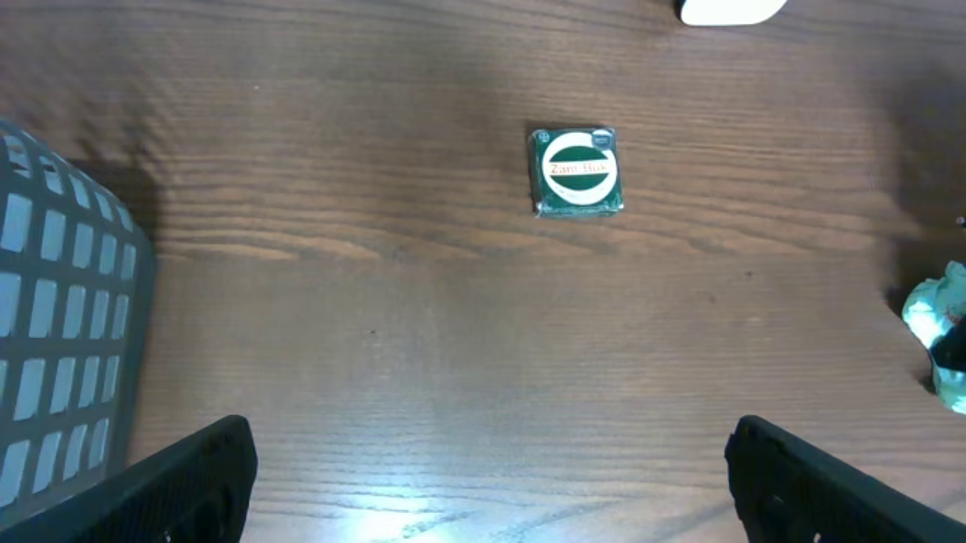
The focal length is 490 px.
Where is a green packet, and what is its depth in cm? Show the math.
Position in the image: (575, 172)
Edge pixels: (573, 128), (578, 216)
Apparent size = √((578 - 573)² + (216 - 128)²) = 88 px
Real size ≈ 6.7 cm
Distance = focal length · real size / apparent size = 490 · 6.7 / 88 = 37.3 cm
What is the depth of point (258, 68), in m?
0.38
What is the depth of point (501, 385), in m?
0.36
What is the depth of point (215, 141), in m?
0.36
